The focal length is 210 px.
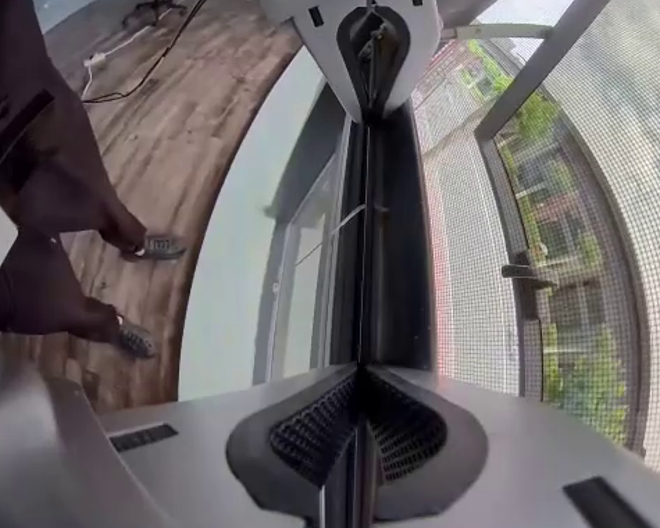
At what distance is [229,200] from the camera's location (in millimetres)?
975

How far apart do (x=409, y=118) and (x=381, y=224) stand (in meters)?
0.094

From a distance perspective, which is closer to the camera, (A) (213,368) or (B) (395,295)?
(B) (395,295)

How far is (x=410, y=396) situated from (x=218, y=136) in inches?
59.06

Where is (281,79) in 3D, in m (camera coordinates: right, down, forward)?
(-0.419, -1.404, 1.305)

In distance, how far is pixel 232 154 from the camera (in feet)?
3.649

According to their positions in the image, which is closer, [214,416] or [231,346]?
[214,416]

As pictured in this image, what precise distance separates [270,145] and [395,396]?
53.29 inches

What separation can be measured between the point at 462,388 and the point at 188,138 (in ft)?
5.039

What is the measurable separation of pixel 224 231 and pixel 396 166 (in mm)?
968

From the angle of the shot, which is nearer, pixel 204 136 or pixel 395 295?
pixel 395 295

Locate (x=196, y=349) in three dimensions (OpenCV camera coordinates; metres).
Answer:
(-0.562, 0.351, 0.785)

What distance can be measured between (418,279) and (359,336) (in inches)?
1.84

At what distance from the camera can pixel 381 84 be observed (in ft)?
0.439

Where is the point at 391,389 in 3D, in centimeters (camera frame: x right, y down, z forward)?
(2.4, 5.3, 7.7)

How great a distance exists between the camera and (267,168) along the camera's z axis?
1.093 m

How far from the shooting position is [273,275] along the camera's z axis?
3.276 ft

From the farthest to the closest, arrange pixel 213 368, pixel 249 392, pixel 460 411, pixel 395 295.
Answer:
pixel 213 368 → pixel 395 295 → pixel 249 392 → pixel 460 411

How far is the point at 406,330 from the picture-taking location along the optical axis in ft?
0.349

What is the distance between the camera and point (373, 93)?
0.140 m

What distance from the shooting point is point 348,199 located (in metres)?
0.143

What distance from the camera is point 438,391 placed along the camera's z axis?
6.2 centimetres

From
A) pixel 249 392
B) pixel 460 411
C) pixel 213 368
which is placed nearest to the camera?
pixel 460 411
